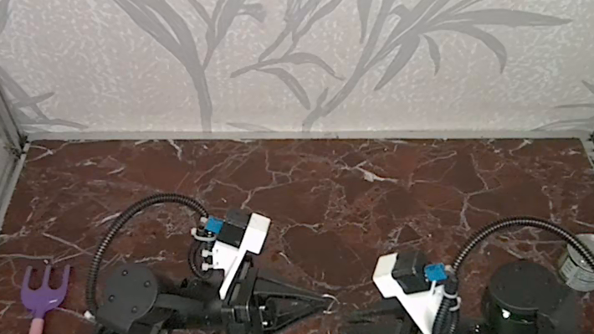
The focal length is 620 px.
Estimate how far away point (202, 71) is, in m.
1.169
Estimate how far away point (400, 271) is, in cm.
56.4
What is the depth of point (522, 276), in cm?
54.1
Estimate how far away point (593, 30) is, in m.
1.108
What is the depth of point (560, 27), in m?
1.106
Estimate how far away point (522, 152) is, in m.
1.228
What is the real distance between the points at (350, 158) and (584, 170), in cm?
45.4
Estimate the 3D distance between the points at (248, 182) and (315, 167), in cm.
13.4
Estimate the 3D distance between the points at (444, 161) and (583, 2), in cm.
36.4
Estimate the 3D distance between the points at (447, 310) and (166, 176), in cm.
72.9
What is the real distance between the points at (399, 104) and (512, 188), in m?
0.270
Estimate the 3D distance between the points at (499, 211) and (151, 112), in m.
0.700
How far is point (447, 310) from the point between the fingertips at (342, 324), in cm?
13.4
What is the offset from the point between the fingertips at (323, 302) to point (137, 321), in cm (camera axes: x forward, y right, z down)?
-5.8, -18.5, 0.8
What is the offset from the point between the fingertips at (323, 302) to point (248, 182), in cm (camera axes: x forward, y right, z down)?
50.8, -10.7, -13.6
